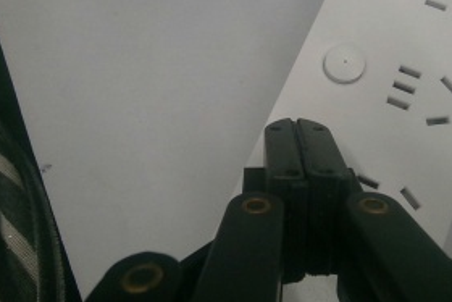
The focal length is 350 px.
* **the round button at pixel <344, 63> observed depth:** 5 inches.
